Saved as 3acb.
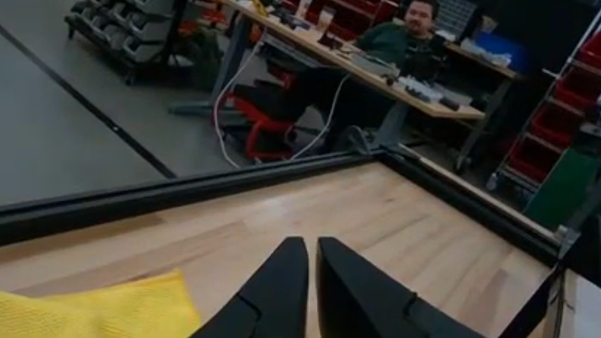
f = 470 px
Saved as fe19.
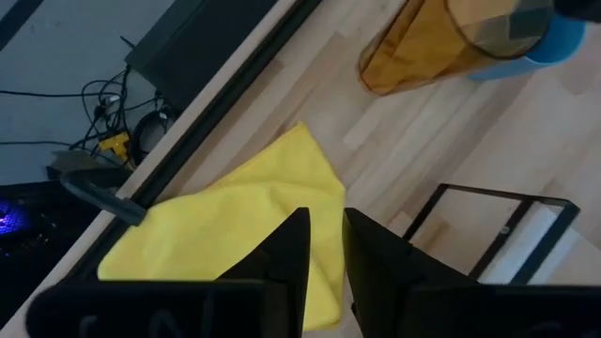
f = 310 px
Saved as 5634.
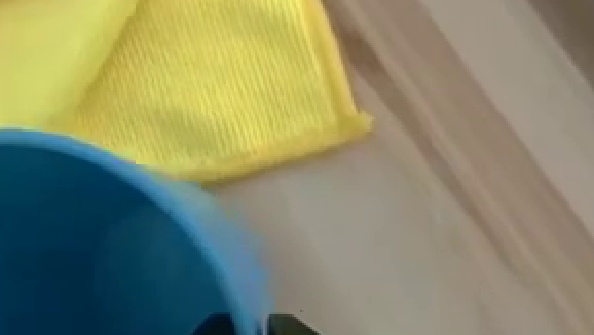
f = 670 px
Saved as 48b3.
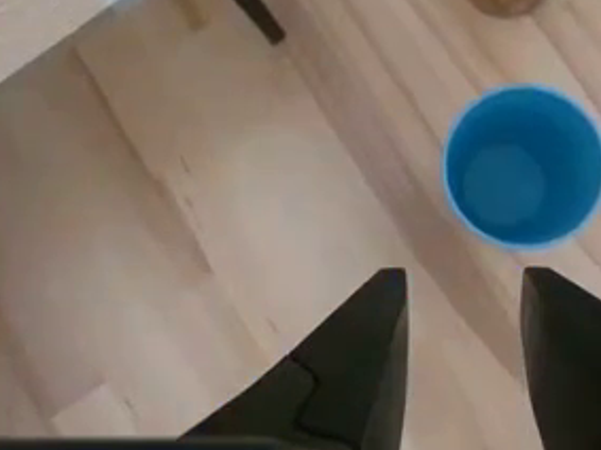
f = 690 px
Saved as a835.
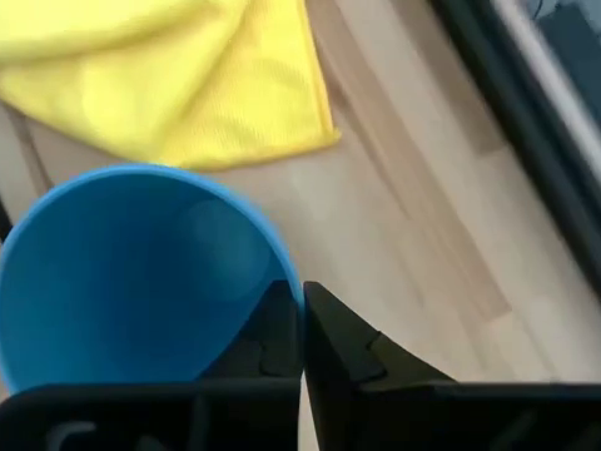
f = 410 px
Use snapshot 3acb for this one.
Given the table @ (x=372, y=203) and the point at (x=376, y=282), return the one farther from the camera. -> the table @ (x=372, y=203)
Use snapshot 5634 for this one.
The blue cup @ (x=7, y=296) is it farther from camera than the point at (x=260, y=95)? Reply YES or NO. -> NO
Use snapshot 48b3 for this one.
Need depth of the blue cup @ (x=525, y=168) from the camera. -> 0.41 metres
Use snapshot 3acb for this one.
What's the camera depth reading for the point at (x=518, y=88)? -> 4.82 metres
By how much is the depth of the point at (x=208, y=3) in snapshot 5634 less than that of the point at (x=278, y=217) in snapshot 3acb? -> 0.27 metres
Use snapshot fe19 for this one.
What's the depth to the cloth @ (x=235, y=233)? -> 0.37 metres
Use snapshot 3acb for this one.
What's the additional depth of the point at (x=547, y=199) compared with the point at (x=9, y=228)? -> 3.42 metres
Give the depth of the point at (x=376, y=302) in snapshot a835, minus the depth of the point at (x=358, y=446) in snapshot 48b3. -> 0.16 metres
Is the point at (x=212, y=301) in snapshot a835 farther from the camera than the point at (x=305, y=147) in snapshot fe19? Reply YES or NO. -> NO
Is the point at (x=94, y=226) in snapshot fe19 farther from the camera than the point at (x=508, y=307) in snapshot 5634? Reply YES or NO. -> YES
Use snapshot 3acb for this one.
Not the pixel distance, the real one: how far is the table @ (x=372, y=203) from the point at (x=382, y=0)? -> 5.06 metres
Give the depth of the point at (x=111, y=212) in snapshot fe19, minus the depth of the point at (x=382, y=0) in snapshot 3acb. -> -4.90 metres
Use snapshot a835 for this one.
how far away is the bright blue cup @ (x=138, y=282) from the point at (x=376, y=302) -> 0.13 metres
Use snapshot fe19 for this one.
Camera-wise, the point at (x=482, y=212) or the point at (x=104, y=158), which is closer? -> the point at (x=482, y=212)
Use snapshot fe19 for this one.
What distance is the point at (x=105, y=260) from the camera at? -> 0.36 metres
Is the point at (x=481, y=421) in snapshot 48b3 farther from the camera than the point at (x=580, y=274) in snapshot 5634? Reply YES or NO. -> YES
